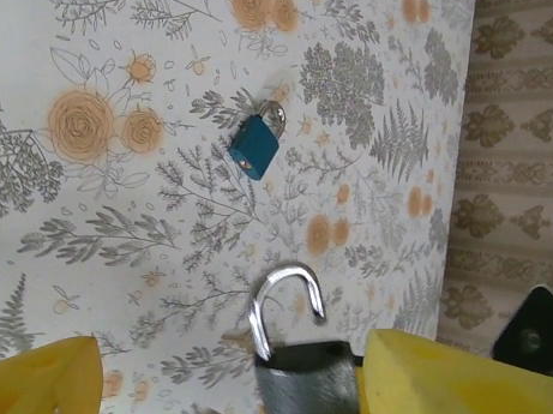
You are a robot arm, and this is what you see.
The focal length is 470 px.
[request] Would the lens need a shorter focus distance for the dark grey padlock seen at 307,379 than for the silver shackle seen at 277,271? Answer in JSON.
[reply] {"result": "yes"}
[request] If you spun the picture half a turn, which of the silver shackle or the small blue padlock seen at 253,148 would sit higher in the frame? Answer in JSON.
[reply] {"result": "the silver shackle"}
[request] Suppose a haze effect is added that grows stronger toward the top of the picture; which of the silver shackle or the small blue padlock seen at 253,148 looks hazier? Answer in JSON.
[reply] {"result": "the small blue padlock"}
[request] Making a collage where they overlap and the real depth order is kept, which of the dark grey padlock seen at 307,379 or the silver shackle goes behind? Answer in JSON.
[reply] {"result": "the silver shackle"}
